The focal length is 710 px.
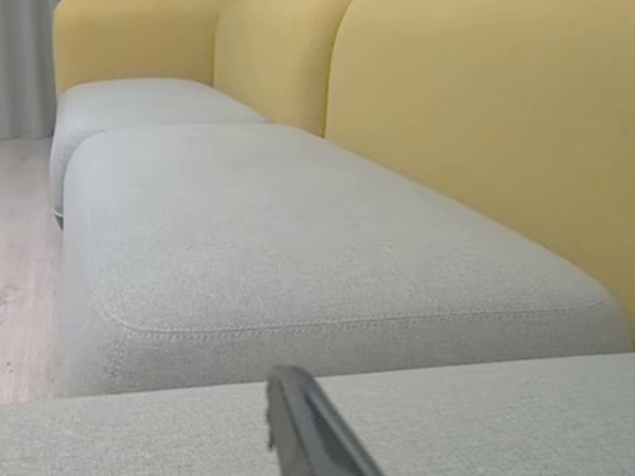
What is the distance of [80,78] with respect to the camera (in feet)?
9.329

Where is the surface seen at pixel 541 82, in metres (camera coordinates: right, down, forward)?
(0.278, -0.196, 1.043)

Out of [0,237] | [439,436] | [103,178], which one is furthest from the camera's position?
[0,237]

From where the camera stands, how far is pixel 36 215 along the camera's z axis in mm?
2203

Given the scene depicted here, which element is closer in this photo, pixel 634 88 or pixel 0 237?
pixel 634 88

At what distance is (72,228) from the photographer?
1065 mm

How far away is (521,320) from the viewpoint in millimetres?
761

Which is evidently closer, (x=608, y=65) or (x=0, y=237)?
(x=608, y=65)

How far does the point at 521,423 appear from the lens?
44.8cm

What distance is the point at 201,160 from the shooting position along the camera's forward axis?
48.36 inches

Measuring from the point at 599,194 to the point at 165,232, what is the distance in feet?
1.657

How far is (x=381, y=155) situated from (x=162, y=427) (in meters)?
1.138

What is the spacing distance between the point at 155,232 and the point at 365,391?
44.2cm

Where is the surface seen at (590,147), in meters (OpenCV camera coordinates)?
(0.310, -0.101, 0.954)

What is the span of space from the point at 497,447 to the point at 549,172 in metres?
0.658

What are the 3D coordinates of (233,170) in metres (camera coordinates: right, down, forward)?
(-0.133, -0.106, 1.138)

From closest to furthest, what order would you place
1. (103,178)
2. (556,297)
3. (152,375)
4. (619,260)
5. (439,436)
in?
(439,436) → (152,375) → (556,297) → (619,260) → (103,178)

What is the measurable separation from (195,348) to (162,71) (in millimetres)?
2438

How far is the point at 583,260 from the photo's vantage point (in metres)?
0.947

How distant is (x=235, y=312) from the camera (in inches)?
26.84

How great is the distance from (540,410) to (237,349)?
0.283 metres

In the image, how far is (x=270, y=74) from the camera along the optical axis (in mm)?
2120
